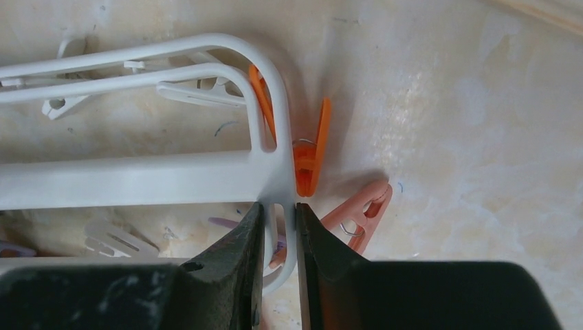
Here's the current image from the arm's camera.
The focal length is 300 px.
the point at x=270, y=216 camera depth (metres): 0.15
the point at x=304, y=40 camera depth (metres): 0.15
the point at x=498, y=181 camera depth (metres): 0.16
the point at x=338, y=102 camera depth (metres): 0.16
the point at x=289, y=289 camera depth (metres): 0.22
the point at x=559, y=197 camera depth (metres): 0.16
